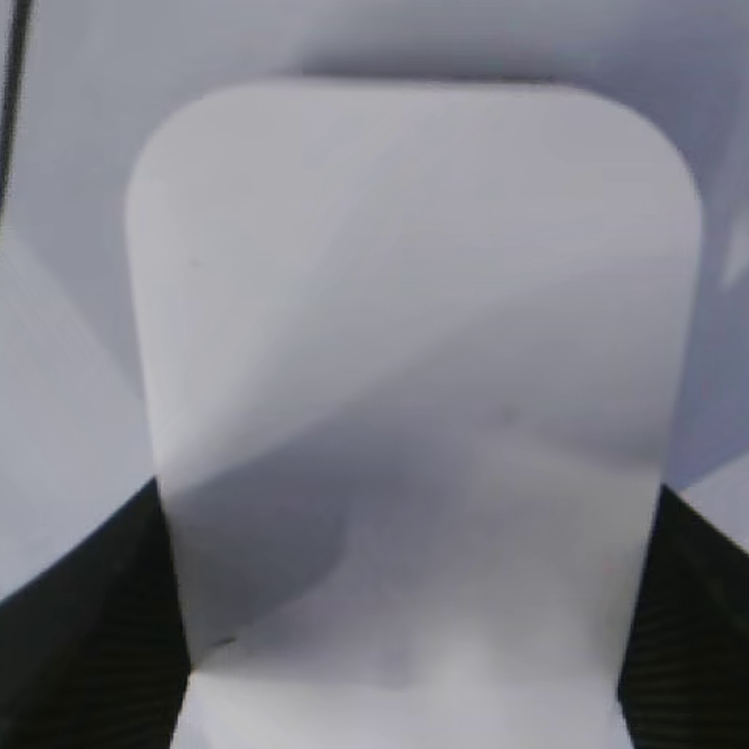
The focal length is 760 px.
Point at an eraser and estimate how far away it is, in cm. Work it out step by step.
Location: (418, 345)
Edge pixels: (149, 414), (671, 414)
Apparent span = 671 - 149 = 522 px
Actual span ≈ 6.2 cm
Depth = focal length · actual span / apparent span = 760 · 6.2 / 522 = 9.0 cm
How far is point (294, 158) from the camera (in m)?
0.079
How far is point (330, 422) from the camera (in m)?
0.090
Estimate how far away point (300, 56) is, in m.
0.102
